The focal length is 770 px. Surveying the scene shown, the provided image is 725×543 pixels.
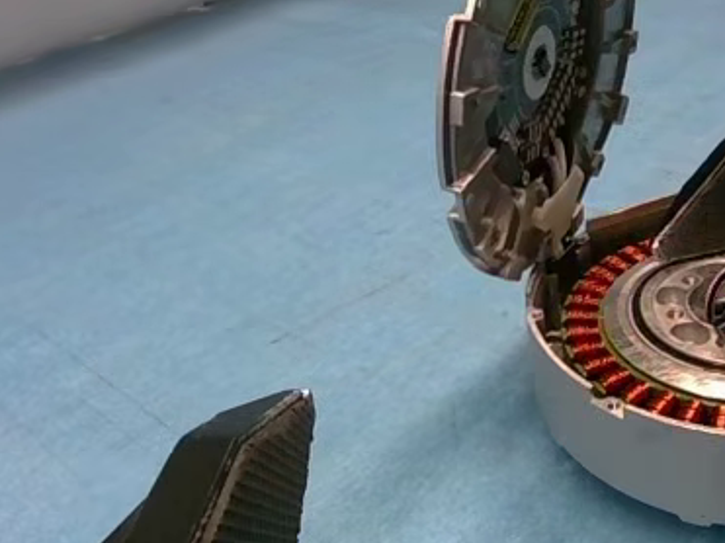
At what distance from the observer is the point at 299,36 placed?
1.656 feet

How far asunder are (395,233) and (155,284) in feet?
0.283

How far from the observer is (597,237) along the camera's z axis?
7.56 inches

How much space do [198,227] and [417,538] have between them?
0.597 ft

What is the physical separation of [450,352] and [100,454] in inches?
3.82

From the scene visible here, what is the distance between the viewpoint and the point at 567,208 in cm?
18.2

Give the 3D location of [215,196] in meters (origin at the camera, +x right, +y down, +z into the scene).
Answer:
(-0.060, -0.031, 0.334)

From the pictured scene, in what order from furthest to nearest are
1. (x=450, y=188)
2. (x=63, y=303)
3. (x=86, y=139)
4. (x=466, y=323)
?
(x=86, y=139) → (x=63, y=303) → (x=466, y=323) → (x=450, y=188)

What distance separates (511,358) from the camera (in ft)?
0.685

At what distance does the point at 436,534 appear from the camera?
16.4cm

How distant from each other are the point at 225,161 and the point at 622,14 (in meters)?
0.221

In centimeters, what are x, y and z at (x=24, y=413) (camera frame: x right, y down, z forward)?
(-9.6, 4.1, 23.0)

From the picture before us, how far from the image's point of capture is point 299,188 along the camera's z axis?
32.6 cm

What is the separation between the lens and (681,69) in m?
0.371

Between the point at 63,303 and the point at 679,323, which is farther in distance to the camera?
the point at 63,303

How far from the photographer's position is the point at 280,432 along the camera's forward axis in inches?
3.68

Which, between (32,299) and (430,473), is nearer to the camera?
(430,473)

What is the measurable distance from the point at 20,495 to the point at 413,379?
10.4 cm

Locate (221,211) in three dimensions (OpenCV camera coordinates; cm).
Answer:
(-5.6, -2.4, 32.0)

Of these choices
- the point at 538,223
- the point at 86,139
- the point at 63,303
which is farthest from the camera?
the point at 86,139

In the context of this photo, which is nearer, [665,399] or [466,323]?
[665,399]

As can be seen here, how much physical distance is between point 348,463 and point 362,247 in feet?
0.344

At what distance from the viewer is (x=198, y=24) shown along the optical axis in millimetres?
556
